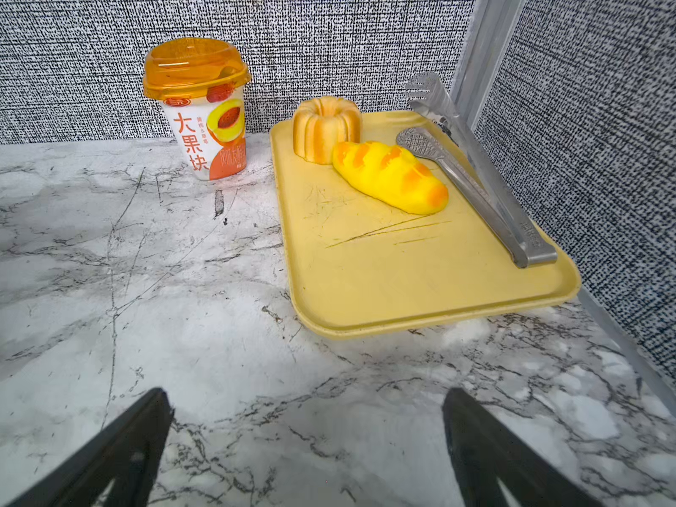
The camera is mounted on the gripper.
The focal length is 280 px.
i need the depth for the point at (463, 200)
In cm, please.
roughly 30.4 centimetres
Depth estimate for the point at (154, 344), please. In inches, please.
roughly 7.1 inches
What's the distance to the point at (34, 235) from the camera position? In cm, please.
roughly 24.2 centimetres
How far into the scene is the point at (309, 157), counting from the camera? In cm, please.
roughly 33.3 centimetres
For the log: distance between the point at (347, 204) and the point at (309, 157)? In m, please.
roughly 0.086 metres
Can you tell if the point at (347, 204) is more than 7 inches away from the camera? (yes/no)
yes
